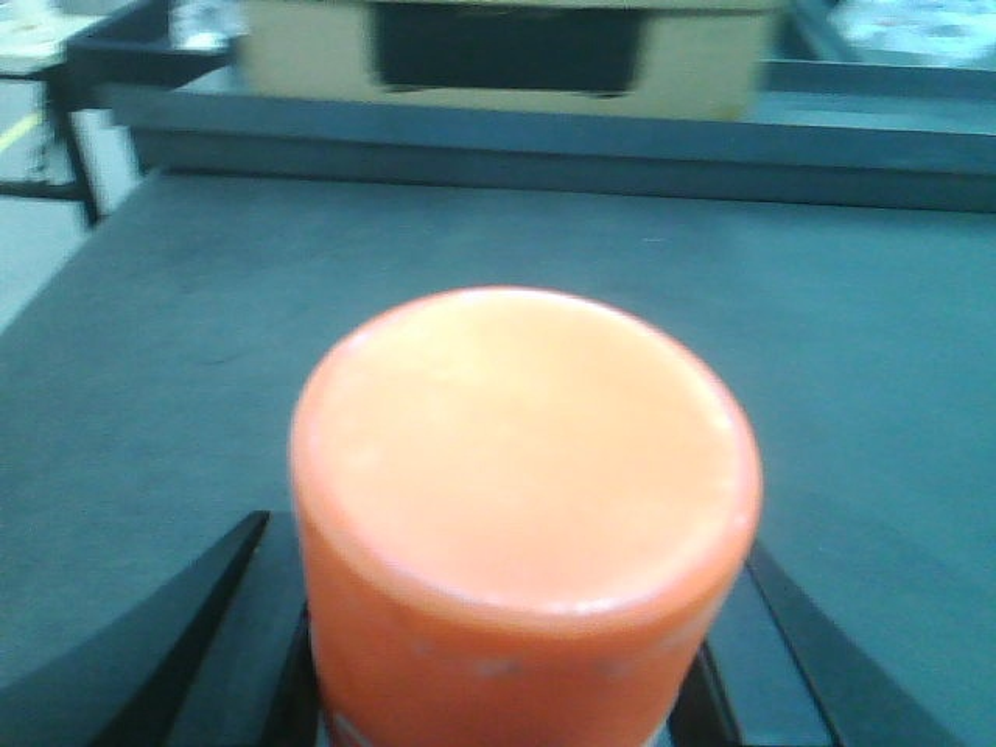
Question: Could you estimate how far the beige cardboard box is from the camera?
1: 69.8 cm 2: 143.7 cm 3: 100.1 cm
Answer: 1

